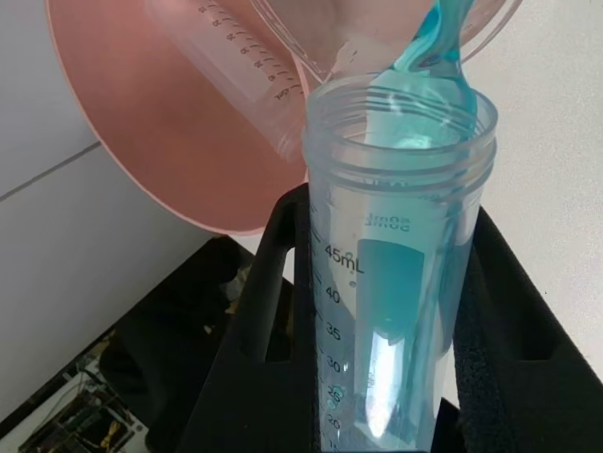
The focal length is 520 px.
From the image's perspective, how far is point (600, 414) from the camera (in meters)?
0.066

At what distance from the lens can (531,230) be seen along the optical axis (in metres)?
0.257

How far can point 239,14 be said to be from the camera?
25.2 cm

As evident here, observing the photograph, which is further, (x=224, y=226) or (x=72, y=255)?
(x=72, y=255)

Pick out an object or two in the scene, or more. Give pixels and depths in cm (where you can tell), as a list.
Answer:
- blue tube [389, 296]: 9.6 cm
- pink bowl [148, 95]: 28.2 cm
- clear graduated tube [227, 46]

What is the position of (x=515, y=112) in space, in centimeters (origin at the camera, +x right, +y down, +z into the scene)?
(9.7, -5.2, 22.7)

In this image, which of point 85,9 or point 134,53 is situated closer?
point 85,9

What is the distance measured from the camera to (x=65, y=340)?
625 millimetres

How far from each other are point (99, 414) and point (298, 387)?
239.2 cm

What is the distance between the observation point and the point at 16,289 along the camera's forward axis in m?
0.469

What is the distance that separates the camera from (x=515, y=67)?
8.52 inches

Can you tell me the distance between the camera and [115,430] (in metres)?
2.187

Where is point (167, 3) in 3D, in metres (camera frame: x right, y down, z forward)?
(-0.063, -0.105, 0.247)

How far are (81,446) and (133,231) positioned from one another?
188.0cm

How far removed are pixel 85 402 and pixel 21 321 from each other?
74.74 inches

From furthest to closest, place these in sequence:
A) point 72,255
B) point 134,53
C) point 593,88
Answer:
point 72,255
point 134,53
point 593,88

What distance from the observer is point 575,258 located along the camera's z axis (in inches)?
9.85
